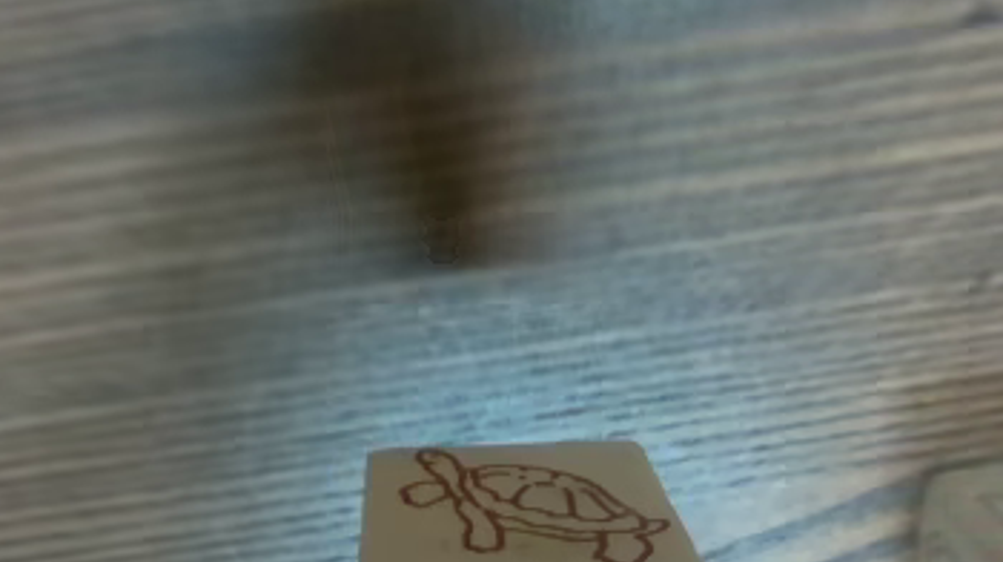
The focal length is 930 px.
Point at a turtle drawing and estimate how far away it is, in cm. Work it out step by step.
Location: (514, 500)
Opposite edges: (402, 492), (653, 533)
Apparent span = sqrt((653 - 402)**2 + (533 - 492)**2) = 254 px
Physical span ~ 2.7 cm
Distance from the camera = focal length * physical span / apparent span = 930 * 2.7 / 254 = 9.9 cm
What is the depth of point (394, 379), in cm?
15.1
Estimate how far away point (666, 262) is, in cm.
14.5
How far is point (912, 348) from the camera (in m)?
0.15
